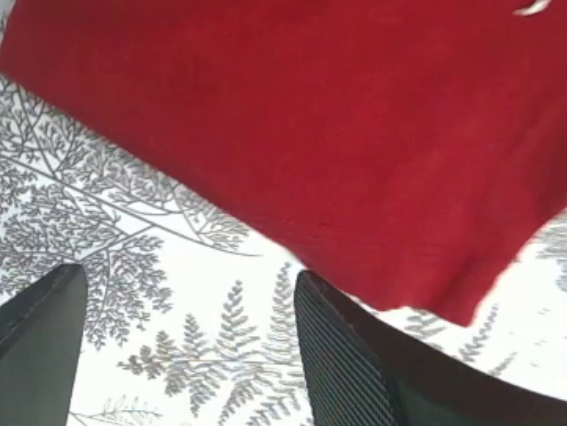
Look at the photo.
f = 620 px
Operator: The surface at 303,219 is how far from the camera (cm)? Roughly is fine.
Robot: 20
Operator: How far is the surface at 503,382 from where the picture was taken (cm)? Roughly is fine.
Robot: 9
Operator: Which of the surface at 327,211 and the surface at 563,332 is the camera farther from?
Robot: surface at 563,332
